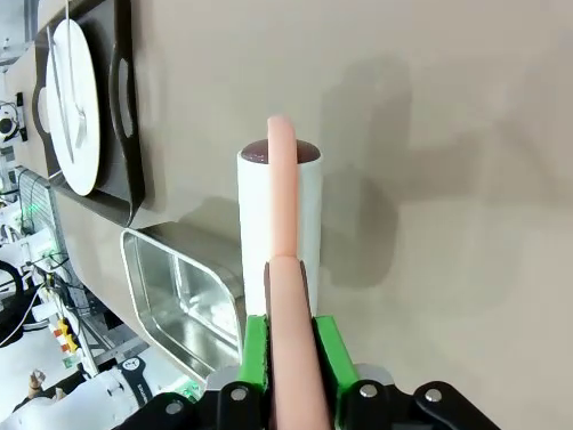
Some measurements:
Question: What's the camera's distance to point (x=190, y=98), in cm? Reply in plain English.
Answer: 34.4 cm from the camera.

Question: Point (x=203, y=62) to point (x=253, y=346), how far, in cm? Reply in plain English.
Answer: 25.9 cm

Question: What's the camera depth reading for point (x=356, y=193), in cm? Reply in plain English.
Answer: Point (x=356, y=193) sits about 24.8 cm away.

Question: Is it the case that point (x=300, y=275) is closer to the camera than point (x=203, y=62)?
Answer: Yes.

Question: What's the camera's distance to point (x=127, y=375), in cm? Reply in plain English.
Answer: Maybe 74.2 cm.

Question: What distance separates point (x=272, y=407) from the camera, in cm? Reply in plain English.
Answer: I'd estimate 10.8 cm.

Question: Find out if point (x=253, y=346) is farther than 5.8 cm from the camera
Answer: Yes.

